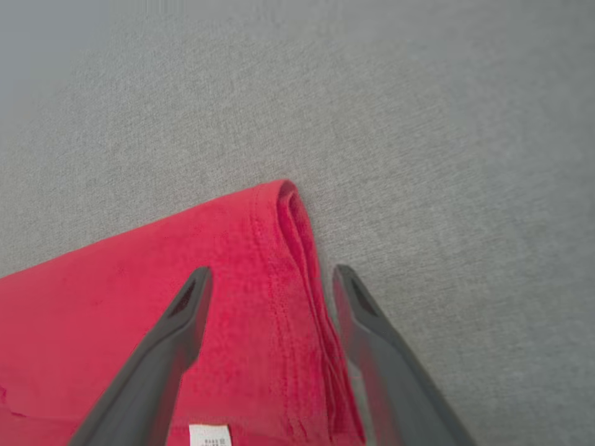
Ranking the spot at pixel (281, 147) and the spot at pixel (568, 156) by depth, the farther comes out as the spot at pixel (281, 147).
Between the spot at pixel (568, 156) and the spot at pixel (459, 376), the distance is 4 inches.
Depth-wise, of the spot at pixel (387, 427) and the spot at pixel (459, 376), the nearer is the spot at pixel (387, 427).
In camera coordinates, the spot at pixel (568, 305) has a depth of 4 inches.
Measured in 3D, the distance from the spot at pixel (520, 117) to the spot at pixel (568, 305) is 3 inches.
The estimated distance from the spot at pixel (387, 427) to the spot at pixel (382, 135) is 5 inches.
The z-distance from the camera to the spot at pixel (382, 135) is 6 inches.
From where the picture was taken, the spot at pixel (520, 117) is about 5 inches away.
